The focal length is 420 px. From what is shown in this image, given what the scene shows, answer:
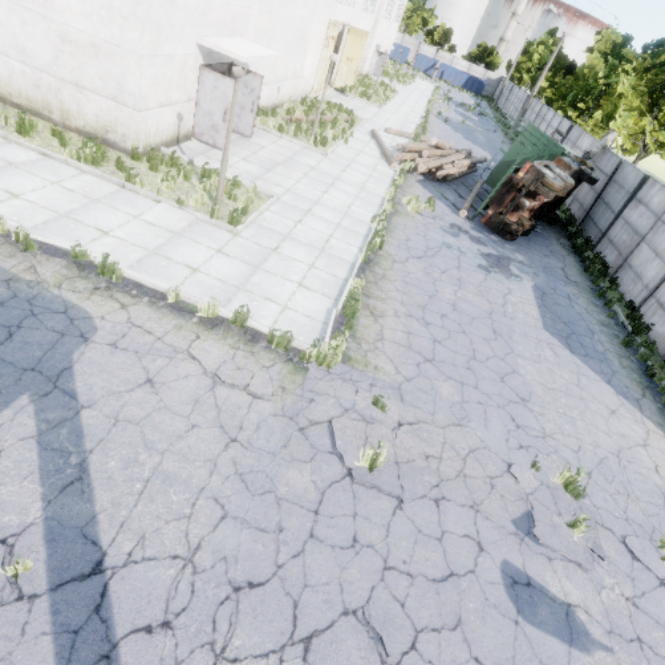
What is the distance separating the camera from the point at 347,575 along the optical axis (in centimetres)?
522

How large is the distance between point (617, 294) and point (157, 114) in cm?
1721

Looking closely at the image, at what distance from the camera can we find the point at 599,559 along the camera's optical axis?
652 centimetres

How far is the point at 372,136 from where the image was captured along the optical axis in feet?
76.3

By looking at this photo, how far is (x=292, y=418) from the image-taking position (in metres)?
6.78

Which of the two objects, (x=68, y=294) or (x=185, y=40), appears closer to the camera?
(x=68, y=294)

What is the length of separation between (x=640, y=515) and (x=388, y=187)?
1375 cm

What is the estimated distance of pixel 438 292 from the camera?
11.6 metres

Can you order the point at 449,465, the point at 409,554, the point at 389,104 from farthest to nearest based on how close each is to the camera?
the point at 389,104 > the point at 449,465 > the point at 409,554

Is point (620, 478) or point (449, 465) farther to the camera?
point (620, 478)

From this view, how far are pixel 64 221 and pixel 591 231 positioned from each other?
21603 mm

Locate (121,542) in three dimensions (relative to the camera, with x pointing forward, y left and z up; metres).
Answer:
(4.78, 2.31, -2.30)

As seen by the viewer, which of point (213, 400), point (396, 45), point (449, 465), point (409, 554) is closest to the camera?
point (409, 554)

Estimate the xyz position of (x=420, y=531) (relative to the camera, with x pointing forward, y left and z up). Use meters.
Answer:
(5.96, -1.23, -2.78)

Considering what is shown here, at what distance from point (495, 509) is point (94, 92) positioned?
13.5m

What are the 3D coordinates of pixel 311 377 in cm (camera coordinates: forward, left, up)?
(760, 37, -79)

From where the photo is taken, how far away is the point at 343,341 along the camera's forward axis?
27.3 ft

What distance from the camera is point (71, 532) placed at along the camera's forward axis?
4.70 meters

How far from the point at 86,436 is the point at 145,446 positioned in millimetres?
719

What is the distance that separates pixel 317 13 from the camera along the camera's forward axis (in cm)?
2133

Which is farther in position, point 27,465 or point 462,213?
point 462,213

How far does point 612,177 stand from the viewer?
2009 centimetres

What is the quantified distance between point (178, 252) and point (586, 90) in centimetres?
3641
